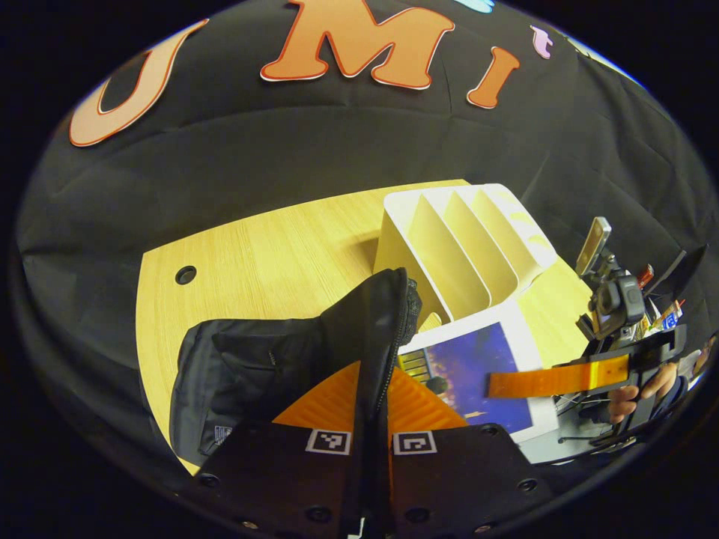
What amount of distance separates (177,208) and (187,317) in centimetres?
28.4

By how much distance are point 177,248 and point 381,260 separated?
0.506 m

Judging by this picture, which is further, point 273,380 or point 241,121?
point 241,121

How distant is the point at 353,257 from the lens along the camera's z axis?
50.0 centimetres

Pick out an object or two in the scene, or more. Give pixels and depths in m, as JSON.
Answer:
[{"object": "white bookshelf", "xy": [466, 239], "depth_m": 0.425}, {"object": "black schoolbag", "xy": [251, 366], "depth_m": 0.284}, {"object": "wooden table", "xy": [265, 248], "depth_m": 0.498}]

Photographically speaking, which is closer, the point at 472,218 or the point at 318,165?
the point at 472,218

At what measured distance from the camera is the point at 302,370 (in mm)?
293

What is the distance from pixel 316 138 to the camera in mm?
436

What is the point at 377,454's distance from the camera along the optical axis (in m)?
0.059

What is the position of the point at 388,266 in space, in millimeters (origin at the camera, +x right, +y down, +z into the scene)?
(50, -5, 409)

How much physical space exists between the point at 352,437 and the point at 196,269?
52.6cm

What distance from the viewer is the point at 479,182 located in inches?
30.57

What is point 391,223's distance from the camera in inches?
13.86

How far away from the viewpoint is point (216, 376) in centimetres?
25.7

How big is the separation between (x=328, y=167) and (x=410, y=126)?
0.777ft

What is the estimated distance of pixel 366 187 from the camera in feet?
2.094

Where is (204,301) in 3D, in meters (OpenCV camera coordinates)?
(-0.308, 0.069, 0.398)

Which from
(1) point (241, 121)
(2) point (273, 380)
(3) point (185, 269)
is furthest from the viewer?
(3) point (185, 269)
